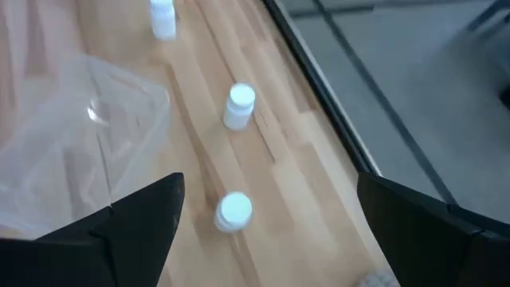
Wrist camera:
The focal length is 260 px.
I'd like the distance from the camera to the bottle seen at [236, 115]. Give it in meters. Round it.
0.38m.
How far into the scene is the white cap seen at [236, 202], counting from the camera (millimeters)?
Approximately 296mm.
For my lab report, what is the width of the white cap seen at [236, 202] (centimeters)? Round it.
My estimate is 4cm.
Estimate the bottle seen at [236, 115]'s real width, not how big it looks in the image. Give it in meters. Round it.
Around 0.04m across.
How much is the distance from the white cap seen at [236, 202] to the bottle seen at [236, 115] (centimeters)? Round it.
Estimated: 13cm.
